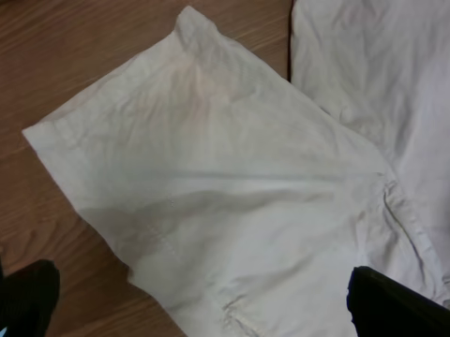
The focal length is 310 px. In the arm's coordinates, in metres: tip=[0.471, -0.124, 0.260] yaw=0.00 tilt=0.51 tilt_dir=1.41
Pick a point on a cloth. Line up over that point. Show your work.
Cloth: at (238, 197)
Spot straight below the gripper: (184, 209)
Error right in the picture ≈ 0.065 m
Error up in the picture ≈ 0.015 m
Picture right, in the arm's axes = (cos(yaw), sin(yaw)) = (cos(0.00), sin(0.00)) = (1.000, 0.000)
Picture up, in the arm's axes = (-sin(yaw), cos(yaw)) = (0.000, 1.000)
Move = error right × picture right + error up × picture up = 0.065 × (1.000, 0.000) + 0.015 × (0.000, 1.000) = (0.065, 0.015) m
New position = tip + move = (0.471, -0.124) + (0.065, 0.015) = (0.536, -0.109) m
Length of the move = √(0.065² + 0.015²) = 0.067 m
Lined up before the move (within 0.02 m)? 0.067 ≥ 0.02, so no
